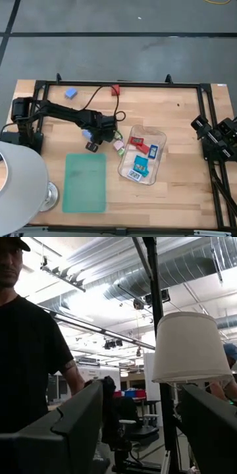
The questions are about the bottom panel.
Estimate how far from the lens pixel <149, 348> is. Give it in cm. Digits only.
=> 578.7
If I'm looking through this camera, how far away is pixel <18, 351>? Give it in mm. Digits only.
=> 704
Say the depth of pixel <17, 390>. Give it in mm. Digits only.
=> 684
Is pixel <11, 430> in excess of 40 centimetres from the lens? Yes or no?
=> yes
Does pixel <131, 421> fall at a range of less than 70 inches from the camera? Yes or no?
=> no
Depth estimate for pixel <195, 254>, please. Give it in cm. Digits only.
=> 246.1
